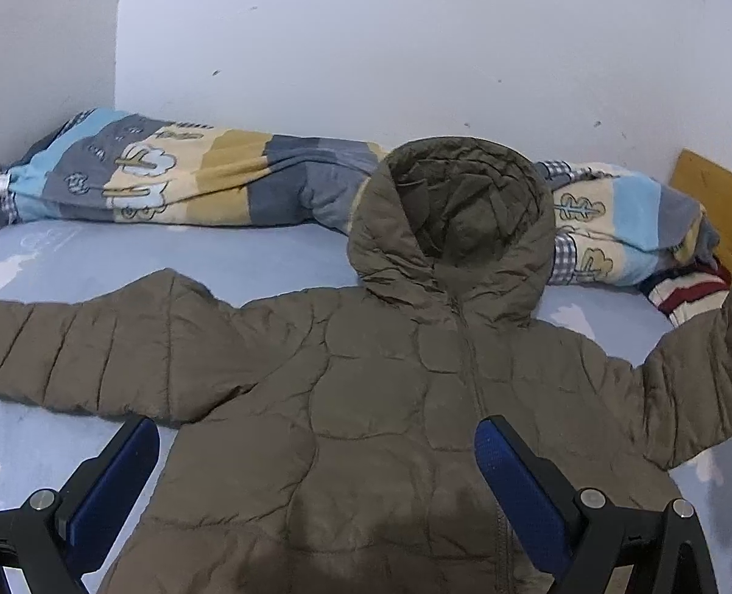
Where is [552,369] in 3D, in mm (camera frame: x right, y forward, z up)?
(226, 408, -84)

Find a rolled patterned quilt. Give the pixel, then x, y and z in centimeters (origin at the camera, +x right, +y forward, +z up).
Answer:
(198, 182), at (-27.8, 56.9, 19.6)

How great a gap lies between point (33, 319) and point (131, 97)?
93.2 cm

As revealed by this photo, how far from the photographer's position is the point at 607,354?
496 mm

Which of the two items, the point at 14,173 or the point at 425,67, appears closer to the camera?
the point at 14,173

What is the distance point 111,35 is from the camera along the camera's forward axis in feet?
2.41

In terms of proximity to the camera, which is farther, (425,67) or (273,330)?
(425,67)

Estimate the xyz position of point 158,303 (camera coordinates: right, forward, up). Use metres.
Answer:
(-0.201, 0.327, -0.005)

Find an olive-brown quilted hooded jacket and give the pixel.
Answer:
[351,425]

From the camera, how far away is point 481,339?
426mm

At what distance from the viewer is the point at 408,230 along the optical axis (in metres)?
0.45

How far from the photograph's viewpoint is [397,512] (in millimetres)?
229

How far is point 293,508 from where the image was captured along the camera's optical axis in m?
0.22

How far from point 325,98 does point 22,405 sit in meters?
0.97

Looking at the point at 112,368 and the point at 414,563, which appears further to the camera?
the point at 112,368

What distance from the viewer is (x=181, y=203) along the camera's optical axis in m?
0.57

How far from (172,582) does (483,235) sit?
1.746 ft

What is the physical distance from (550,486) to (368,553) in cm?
18.1

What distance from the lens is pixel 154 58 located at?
82.1 cm
